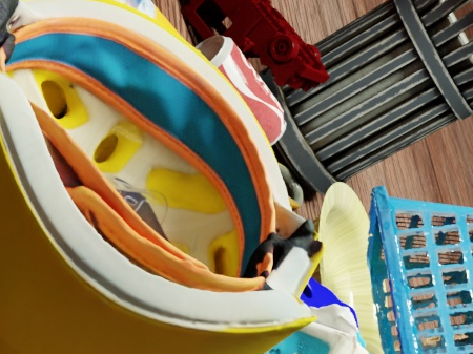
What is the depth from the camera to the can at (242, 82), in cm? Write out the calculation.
Opposite edges: (209, 37), (283, 134)
True size parallel to the image plane ≈ 10.4 cm
Size in pixels = sqrt((283 - 209)^2 + (134 - 37)^2) = 122 px
Focal length ≈ 960 px
Distance = focal length * true size / size in pixels = 960 * 10.4 / 122 = 81.8 cm
